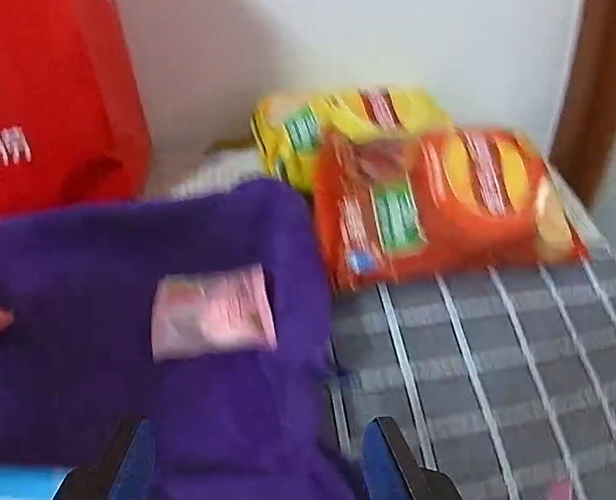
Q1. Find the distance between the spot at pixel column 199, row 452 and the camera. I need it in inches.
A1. 9.2 in

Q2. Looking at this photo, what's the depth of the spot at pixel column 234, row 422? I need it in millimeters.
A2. 245 mm

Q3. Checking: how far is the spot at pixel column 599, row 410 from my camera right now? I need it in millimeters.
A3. 249 mm

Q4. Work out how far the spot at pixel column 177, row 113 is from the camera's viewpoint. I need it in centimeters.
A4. 44.7 cm

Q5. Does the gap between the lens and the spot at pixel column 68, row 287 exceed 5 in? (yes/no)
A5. yes

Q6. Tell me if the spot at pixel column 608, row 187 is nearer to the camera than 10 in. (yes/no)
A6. no

